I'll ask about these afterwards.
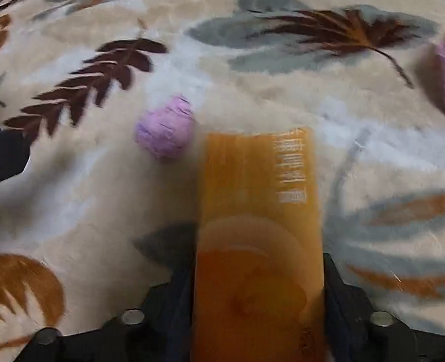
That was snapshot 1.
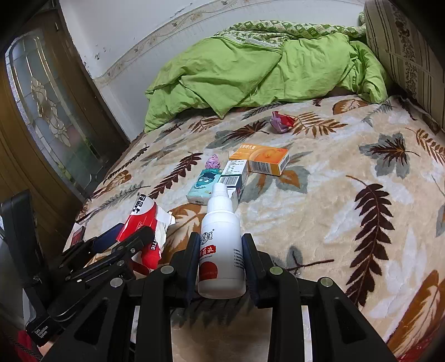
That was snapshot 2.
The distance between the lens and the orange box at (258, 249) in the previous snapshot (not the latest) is 10.2 centimeters.
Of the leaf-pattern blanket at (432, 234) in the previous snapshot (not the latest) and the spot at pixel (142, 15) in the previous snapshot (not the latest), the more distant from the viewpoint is the spot at pixel (142, 15) in the previous snapshot (not the latest).
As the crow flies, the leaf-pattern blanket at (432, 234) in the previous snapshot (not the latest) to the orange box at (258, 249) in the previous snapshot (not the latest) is 8.8 centimeters.
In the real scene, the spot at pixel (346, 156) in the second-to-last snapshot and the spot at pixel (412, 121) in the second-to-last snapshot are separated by 5.1 centimeters, point to point.
